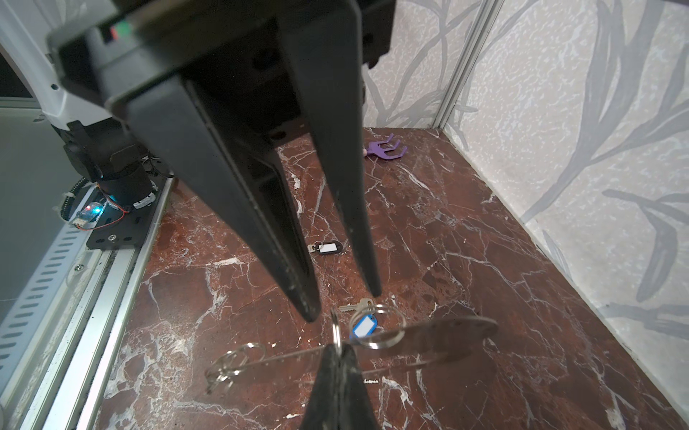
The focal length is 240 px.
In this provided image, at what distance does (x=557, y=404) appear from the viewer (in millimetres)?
315

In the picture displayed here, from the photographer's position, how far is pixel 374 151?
0.618m

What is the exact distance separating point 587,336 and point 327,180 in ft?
1.771

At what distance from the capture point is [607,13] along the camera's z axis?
1.333ft

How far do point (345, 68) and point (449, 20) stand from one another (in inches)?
29.63

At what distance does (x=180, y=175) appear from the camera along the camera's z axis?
68 millimetres

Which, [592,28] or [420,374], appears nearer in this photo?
[420,374]

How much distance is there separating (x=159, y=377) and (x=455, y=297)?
41.5cm

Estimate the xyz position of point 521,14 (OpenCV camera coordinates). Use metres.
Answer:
(0.414, -0.423, 0.538)

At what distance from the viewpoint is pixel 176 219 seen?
416 millimetres

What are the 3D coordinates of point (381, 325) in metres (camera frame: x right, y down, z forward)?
(0.065, 0.146, 0.348)

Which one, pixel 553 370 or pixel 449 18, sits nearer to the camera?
pixel 553 370

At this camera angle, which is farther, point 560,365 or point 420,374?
point 560,365

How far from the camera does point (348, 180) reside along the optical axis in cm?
7.0

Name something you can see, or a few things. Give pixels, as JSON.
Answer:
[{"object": "keyring", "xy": [455, 330]}]

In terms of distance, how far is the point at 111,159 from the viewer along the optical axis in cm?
32.5

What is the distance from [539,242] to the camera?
1.702 feet

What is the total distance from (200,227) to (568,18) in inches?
30.20
